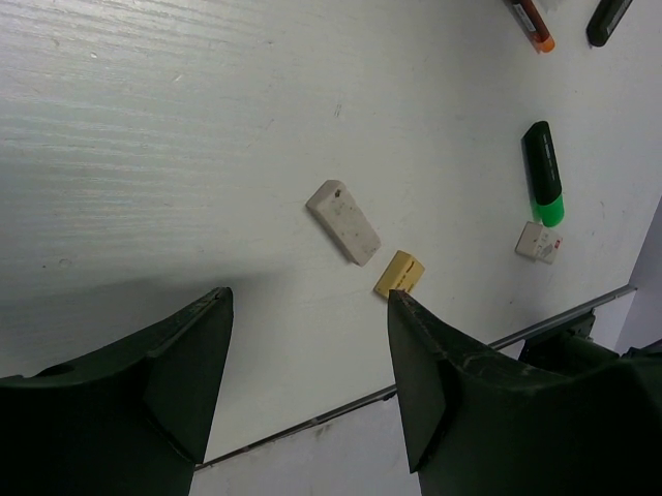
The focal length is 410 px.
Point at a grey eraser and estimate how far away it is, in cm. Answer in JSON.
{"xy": [332, 206], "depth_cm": 21.5}
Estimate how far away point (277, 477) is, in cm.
27.5
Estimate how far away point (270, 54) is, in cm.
17.9
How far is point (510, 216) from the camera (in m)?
0.35
